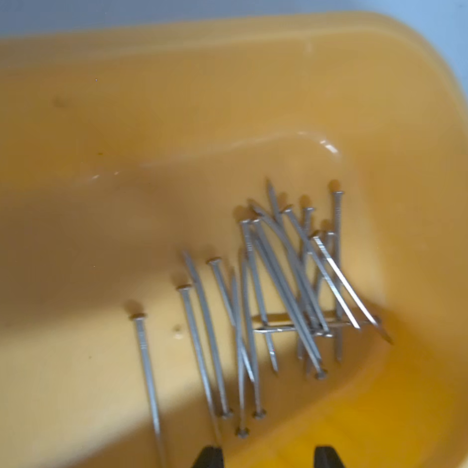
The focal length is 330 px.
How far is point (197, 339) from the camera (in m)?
0.149
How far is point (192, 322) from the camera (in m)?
0.148
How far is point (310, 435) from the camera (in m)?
0.167
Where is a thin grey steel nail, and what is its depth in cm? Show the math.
Position in the image: (184, 289)
Edges: (183, 285), (221, 435)
Apparent span = √((221 − 183)² + (435 − 285)²) = 155 px
Actual span ≈ 6.8 cm
Distance from the camera = focal length × actual span / apparent span = 330 × 6.8 / 155 = 14.5 cm
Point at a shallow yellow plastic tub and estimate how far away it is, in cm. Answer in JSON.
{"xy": [18, 173], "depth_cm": 11.0}
